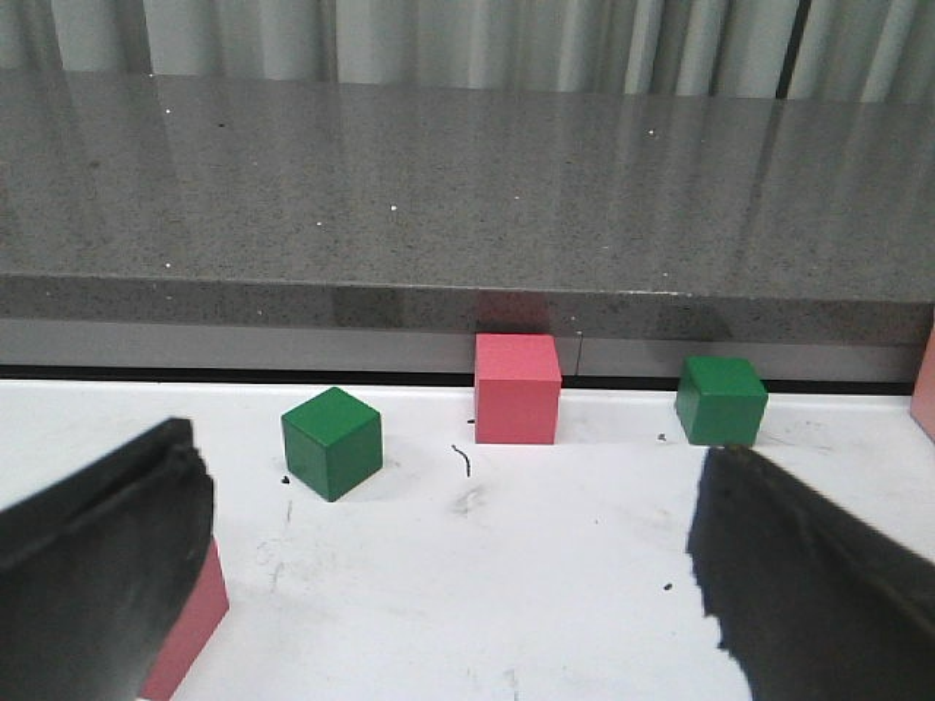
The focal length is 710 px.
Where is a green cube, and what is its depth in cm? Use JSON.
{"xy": [332, 434], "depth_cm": 46.0}
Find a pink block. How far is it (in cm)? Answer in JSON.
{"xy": [517, 376], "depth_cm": 50.2}
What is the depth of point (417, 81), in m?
1.093
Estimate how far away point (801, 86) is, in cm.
108.2
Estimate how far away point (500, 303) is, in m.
0.547
